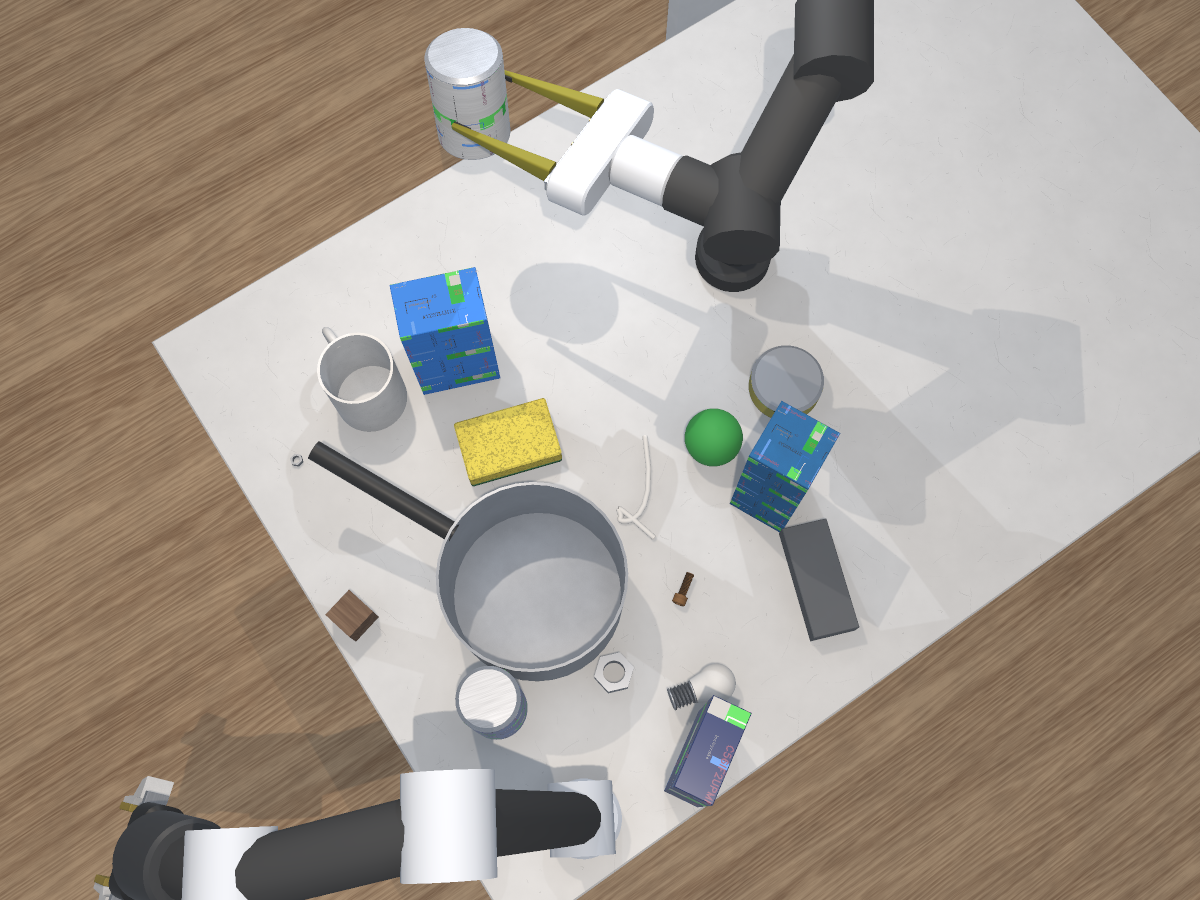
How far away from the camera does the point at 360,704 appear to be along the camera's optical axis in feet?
6.67

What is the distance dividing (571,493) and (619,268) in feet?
1.12

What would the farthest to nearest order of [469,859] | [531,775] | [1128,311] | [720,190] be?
[1128,311] > [531,775] > [720,190] > [469,859]

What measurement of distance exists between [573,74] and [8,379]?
122.5cm

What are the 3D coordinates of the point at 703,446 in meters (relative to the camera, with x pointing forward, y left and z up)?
(1.343, -0.116, 0.004)

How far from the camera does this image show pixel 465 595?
4.423ft

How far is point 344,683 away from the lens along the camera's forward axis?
2.04 metres

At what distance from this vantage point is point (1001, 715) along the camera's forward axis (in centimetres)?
202.7

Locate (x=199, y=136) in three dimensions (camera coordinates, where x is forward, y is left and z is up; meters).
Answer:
(2.357, 0.789, 0.618)

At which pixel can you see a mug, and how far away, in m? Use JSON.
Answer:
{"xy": [360, 379], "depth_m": 1.424}

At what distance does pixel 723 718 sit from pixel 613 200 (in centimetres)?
68.4

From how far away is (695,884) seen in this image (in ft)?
6.39

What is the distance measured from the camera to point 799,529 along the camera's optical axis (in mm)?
1346

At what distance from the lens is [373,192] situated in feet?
7.61

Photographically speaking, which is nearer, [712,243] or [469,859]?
[469,859]

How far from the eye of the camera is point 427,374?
136.5 cm

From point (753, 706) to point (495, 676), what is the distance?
0.985 ft

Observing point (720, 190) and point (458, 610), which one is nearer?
point (720, 190)
